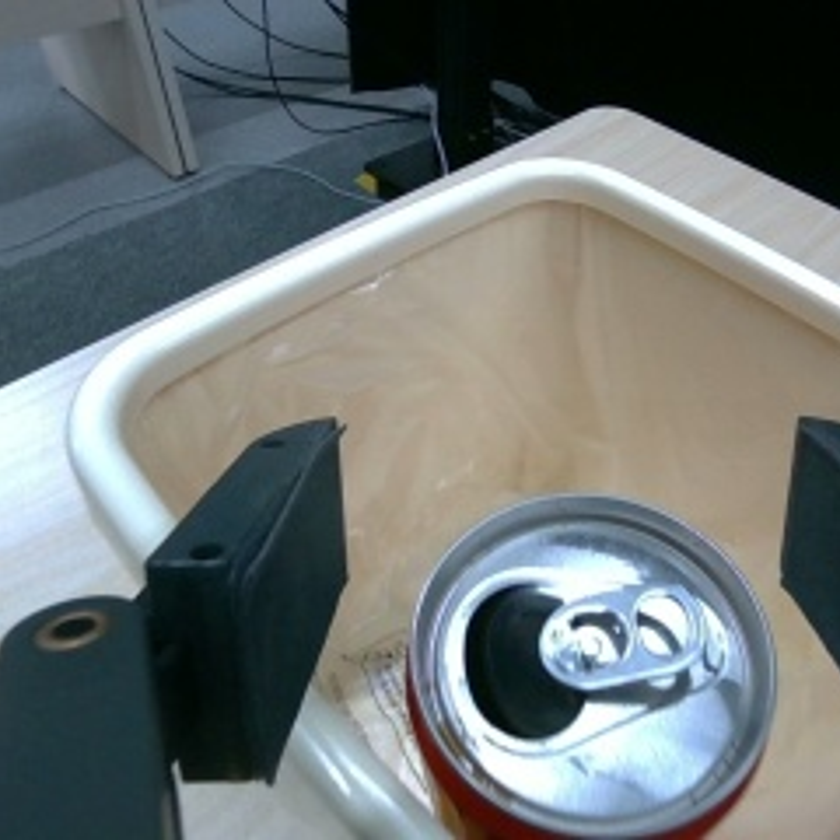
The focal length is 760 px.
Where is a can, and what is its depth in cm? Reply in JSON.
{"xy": [589, 638], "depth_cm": 9.4}
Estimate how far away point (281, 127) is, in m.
1.710
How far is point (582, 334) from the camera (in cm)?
24.3
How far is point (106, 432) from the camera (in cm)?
13.5
